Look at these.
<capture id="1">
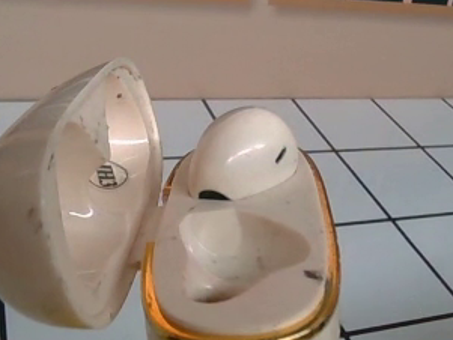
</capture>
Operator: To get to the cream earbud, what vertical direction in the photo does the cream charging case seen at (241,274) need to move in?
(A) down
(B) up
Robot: B
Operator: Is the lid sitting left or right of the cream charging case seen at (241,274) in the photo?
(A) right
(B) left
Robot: B
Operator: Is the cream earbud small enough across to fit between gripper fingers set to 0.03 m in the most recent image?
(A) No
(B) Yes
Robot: B
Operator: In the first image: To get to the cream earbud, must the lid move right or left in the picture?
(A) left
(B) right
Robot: B
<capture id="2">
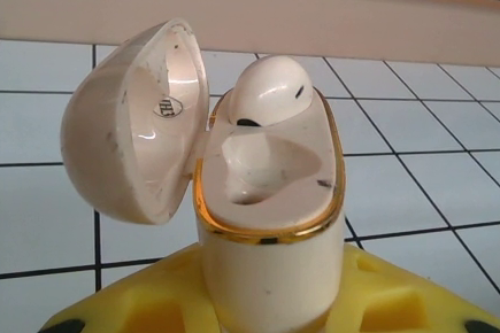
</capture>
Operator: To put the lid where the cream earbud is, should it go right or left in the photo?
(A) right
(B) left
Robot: A
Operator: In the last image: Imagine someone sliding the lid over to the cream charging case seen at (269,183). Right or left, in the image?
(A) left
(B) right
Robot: B
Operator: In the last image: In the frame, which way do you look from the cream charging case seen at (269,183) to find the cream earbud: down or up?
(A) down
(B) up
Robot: B
